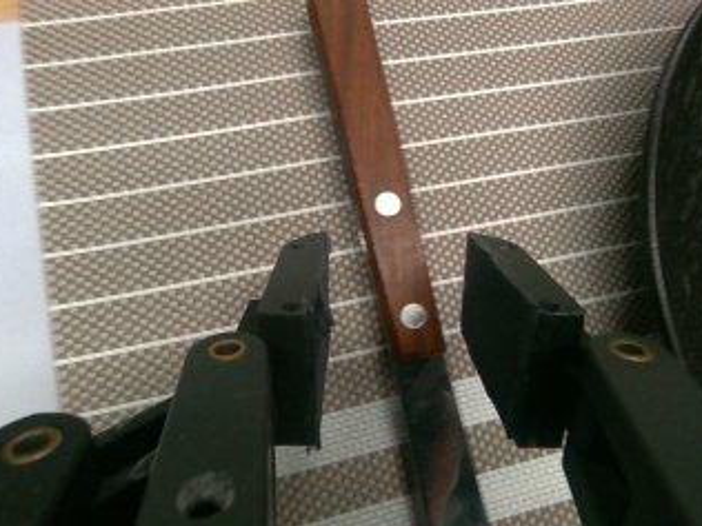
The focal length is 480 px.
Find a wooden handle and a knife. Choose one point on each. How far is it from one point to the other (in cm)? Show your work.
Wooden handle: at (360, 103), depth ≈ 10.8 cm
Knife: at (447, 471), depth ≈ 9.6 cm
Offset in the image plane ≈ 8.0 cm
Depth offset = 10.8 - 9.6 = 1.2 cm
Distance = sqrt(offset in the image plane^2 + depth offset^2) = sqrt(8.0^2 + 1.2^2) = 8.1 cm
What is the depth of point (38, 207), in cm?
11.7
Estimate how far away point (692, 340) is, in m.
0.105
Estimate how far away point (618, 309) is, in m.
0.128
